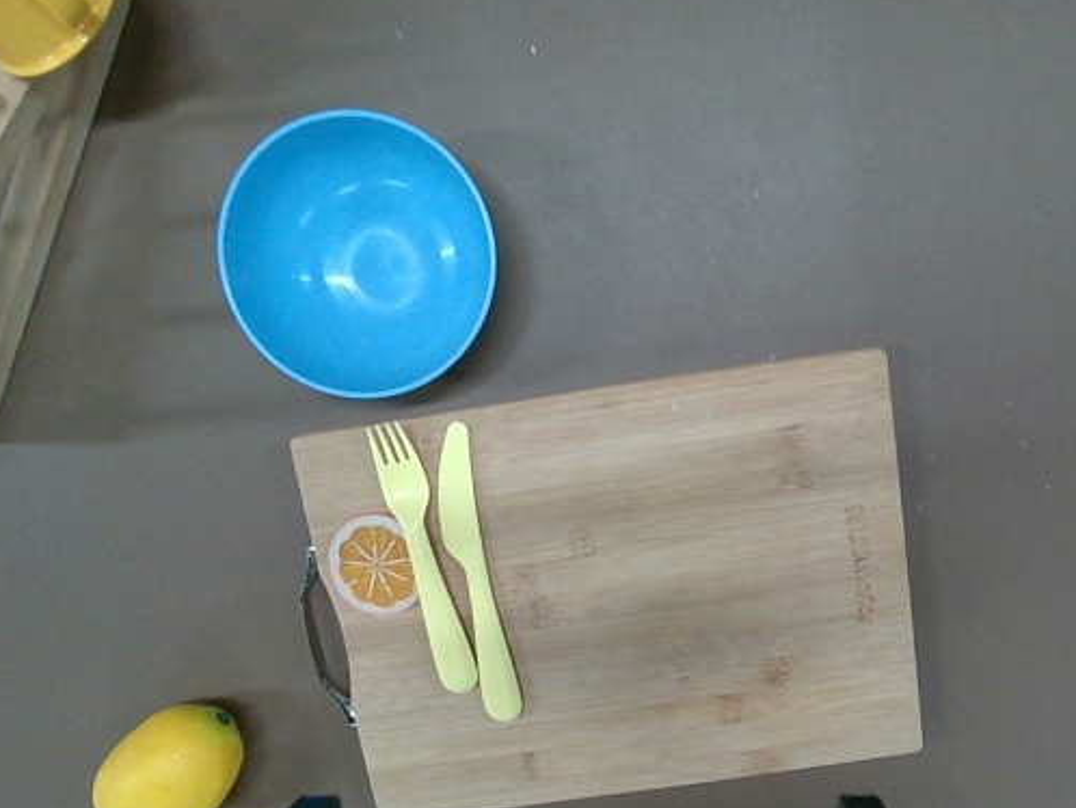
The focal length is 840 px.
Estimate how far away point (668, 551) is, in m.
0.471
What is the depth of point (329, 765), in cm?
51.0
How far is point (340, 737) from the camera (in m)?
0.507
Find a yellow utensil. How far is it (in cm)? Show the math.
Position in the image: (405, 482)
Opposite edges: (386, 425), (467, 689)
Size in pixels = √((467 - 386)² + (689 - 425)²) = 276 px
Physical size ≈ 15.7 cm
Depth = focal length · physical size / size in pixels = 840 · 15.7 / 276 = 47.8 cm
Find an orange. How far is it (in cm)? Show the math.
Position in the image: (370, 564)
Opposite edges: (356, 517), (382, 615)
Size in pixels = √((382 - 356)² + (615 - 517)²) = 101 px
Physical size ≈ 5.8 cm
Depth = focal length · physical size / size in pixels = 840 · 5.8 / 101 = 48.2 cm
